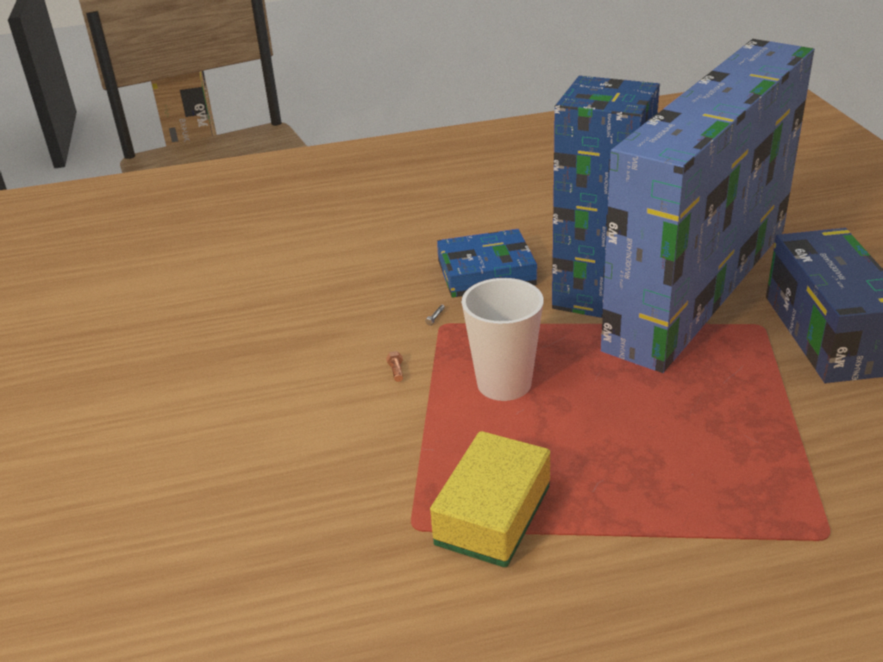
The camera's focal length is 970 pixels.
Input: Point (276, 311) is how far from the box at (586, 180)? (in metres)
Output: 0.325 m
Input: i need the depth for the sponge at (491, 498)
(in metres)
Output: 0.670 m
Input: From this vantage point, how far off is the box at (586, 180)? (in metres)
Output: 0.831 m
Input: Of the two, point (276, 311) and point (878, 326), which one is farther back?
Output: point (276, 311)
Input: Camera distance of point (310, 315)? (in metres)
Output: 0.936 m
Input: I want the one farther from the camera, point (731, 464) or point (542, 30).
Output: point (542, 30)
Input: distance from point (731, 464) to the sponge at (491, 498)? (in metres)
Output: 0.198 m
